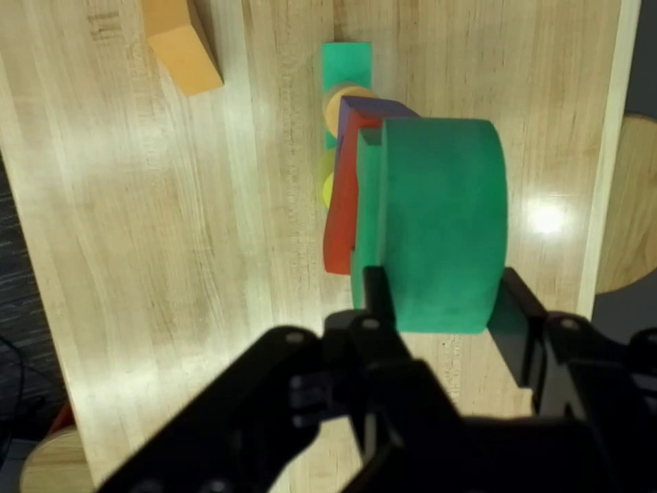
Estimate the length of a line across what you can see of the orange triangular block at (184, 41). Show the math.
True size ≈ 4.5 cm
Edge pixels: (154, 53), (205, 34)
Apparent size = √((205 - 154)² + (53 - 34)²) = 54 px
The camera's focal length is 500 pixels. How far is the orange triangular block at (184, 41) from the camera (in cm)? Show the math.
Distance from the camera = focal length · true size / apparent size = 500 · 4.5 / 54 = 41.7 cm
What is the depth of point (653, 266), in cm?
97.3
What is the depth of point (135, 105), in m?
0.47
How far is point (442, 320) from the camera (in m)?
0.17
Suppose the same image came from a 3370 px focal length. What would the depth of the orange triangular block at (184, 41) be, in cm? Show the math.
Distance from the camera = focal length · true size / apparent size = 3370 · 4.5 / 54 = 280.8 cm
